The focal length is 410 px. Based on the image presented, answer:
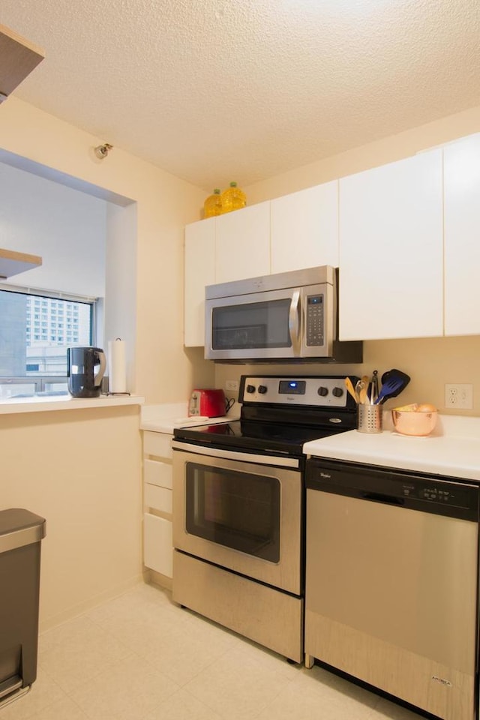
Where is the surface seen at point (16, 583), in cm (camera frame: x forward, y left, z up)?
(155, 83, -83)

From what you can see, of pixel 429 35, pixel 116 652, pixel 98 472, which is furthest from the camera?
pixel 98 472

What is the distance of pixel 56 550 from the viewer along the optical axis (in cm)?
198

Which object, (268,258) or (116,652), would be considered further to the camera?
(268,258)

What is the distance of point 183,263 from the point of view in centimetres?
262

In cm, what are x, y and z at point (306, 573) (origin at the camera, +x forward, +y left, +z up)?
(161, -26, -83)

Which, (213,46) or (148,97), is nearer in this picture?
(213,46)

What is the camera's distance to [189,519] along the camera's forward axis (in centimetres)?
202

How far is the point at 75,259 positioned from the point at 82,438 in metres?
2.63

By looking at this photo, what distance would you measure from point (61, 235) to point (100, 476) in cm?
273

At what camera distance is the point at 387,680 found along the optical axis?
4.65ft

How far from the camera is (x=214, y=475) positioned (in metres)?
1.92

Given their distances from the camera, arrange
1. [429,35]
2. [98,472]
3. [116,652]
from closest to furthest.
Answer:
[429,35]
[116,652]
[98,472]

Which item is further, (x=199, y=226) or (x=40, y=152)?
(x=199, y=226)

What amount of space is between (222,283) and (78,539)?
1.52 meters

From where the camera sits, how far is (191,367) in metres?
2.68

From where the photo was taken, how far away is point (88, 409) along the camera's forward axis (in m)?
2.13

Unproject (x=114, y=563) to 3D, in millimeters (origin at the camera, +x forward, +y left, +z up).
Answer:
(2217, 671, -1088)

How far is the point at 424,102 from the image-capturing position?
6.08 feet

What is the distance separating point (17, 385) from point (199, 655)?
3.13m

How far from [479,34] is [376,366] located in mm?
1362

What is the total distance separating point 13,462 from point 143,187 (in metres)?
1.61

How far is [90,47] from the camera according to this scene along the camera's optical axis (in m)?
1.57
